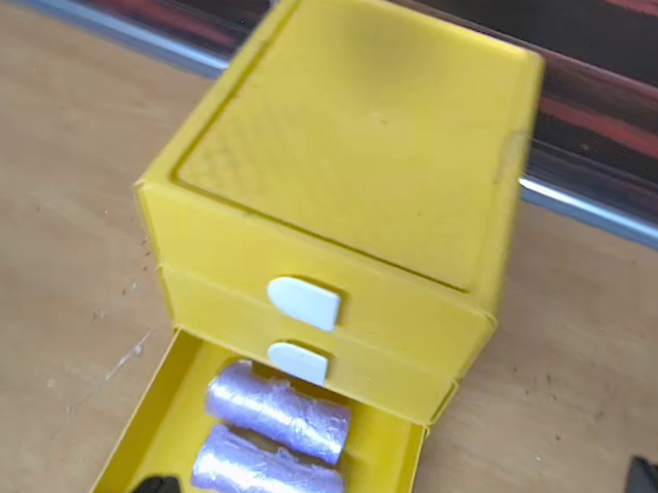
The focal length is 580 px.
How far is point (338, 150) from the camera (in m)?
0.320
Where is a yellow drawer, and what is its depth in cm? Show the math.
Location: (350, 144)
Endpoints: (156, 263), (465, 376)
Size in the image = √((465 − 156)² + (376 − 263)²) = 329 px
True size ≈ 18.6 cm
Distance from the camera = focal length × true size ÷ size in the image = 580 × 18.6 ÷ 329 = 32.8 cm
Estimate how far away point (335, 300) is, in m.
0.287
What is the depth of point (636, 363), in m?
0.525
